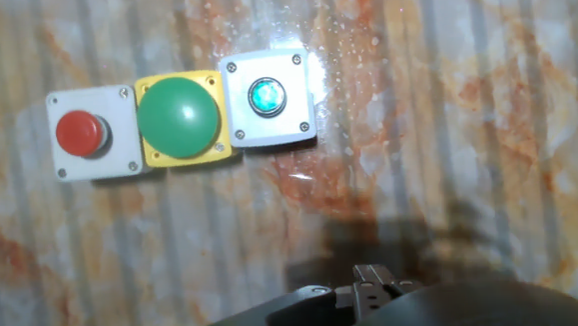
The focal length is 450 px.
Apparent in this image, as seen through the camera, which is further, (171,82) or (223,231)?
(223,231)

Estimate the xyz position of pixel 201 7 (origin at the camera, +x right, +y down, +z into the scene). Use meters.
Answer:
(-0.082, -0.145, 0.427)

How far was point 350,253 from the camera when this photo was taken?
1.421 ft

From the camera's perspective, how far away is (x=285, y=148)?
0.43 m

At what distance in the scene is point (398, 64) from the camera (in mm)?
423

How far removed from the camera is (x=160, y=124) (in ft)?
1.14

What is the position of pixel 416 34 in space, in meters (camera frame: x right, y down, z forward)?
(0.119, -0.119, 0.421)

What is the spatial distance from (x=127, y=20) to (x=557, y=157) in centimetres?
42.3

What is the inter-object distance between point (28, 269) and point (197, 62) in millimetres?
260

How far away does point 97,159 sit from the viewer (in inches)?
14.45

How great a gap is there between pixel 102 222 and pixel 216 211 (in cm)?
11.1

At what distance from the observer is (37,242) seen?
1.453ft

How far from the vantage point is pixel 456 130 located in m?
0.42

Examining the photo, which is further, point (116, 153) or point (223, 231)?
point (223, 231)

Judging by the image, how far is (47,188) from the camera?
44.0cm

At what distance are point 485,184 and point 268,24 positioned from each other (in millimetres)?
254

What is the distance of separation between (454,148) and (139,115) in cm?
28.2

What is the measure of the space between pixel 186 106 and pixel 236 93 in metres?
0.04

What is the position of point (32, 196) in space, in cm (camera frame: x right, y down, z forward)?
(-24.8, 3.2, 44.1)

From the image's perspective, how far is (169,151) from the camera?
347 mm
